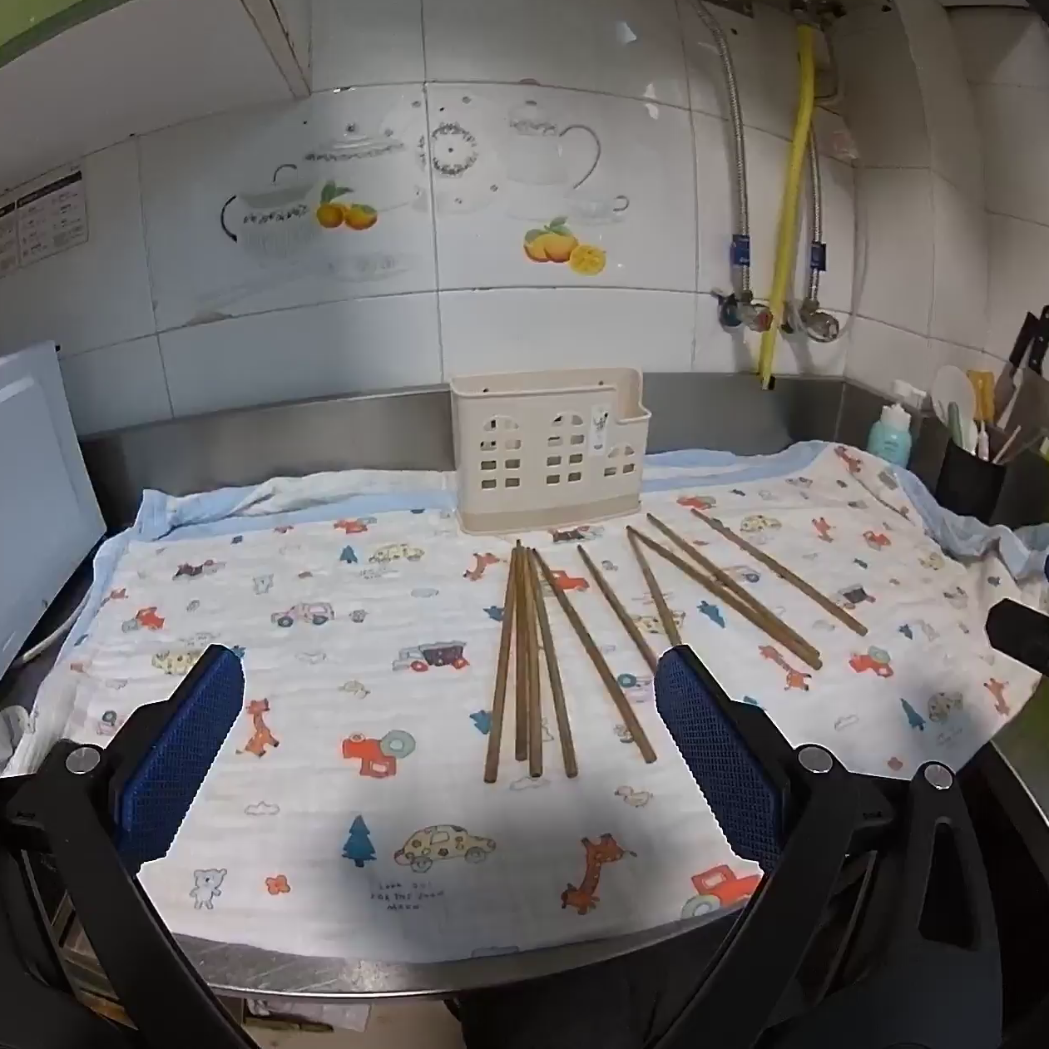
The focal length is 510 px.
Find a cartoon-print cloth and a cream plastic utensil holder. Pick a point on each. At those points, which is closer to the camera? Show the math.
Cartoon-print cloth: pixel (343, 825), depth ≈ 23.7 cm
Cream plastic utensil holder: pixel (551, 446), depth ≈ 46.4 cm
Comparison: 23.7 < 46.4
Closer to the camera: cartoon-print cloth
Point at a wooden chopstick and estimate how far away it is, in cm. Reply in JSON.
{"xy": [797, 581], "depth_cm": 38.5}
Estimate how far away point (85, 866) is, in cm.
4.0
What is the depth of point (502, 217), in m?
0.502
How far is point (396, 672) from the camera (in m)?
0.345
